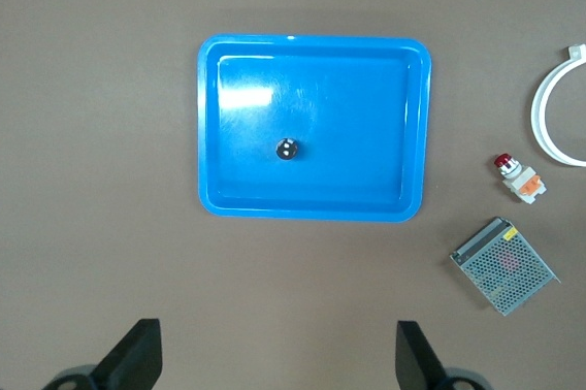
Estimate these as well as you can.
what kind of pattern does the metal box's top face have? It has a grid of small perforated holes.
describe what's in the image Top-down view of a plain brown-grey surface with a blue tray holding a small black object with white marks, plus a perforated metal box, a small white part with a red top and a white curved piece on the right, and two black gripper fingers at the bottom edge.
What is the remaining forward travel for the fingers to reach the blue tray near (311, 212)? 0.439 m or so.
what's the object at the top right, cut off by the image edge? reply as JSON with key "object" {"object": "white curved C-shaped piece"}
